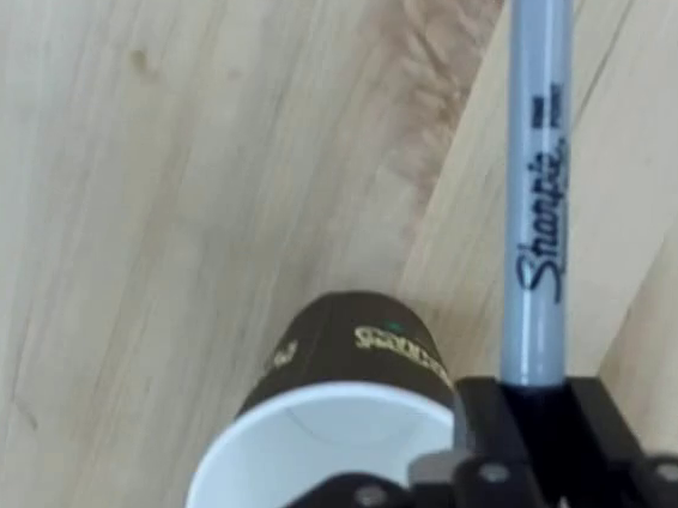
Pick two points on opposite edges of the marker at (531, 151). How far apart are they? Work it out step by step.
Physical span ≈ 1.1 cm
Endpoints: (508, 151), (569, 153)
Span in the image = √((569 - 508)² + (153 - 151)²) = 61 px
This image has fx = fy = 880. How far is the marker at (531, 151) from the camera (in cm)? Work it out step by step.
Depth = focal length × physical span / span in the image = 880 × 1.1 / 61 = 15.9 cm
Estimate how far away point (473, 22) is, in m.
0.288
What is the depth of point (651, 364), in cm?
33.9
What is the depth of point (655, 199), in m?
0.312
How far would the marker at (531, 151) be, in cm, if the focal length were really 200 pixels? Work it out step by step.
Depth = focal length × physical span / span in the image = 200 × 1.1 / 61 = 3.6 cm
